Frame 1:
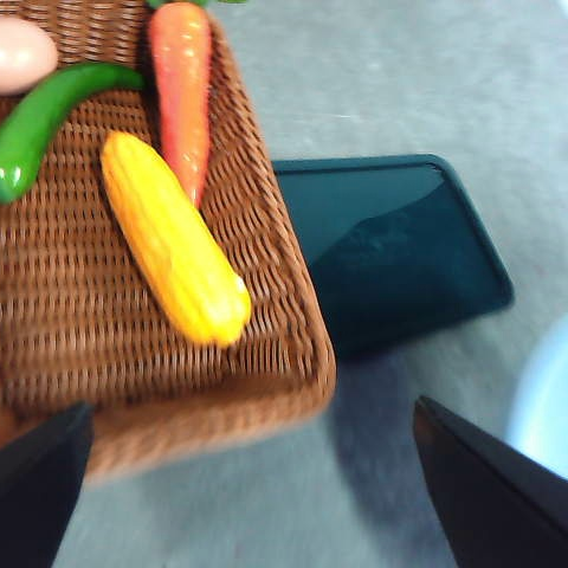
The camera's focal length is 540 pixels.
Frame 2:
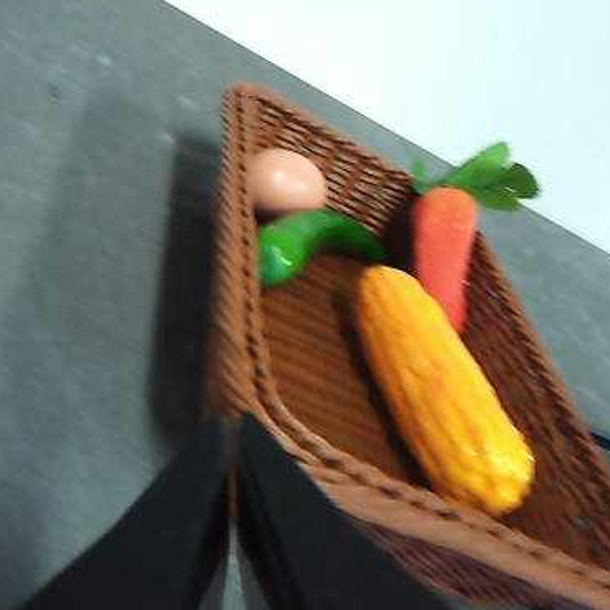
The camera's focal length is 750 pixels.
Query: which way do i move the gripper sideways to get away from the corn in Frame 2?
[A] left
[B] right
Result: A
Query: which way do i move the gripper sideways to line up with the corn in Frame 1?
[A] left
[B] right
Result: A
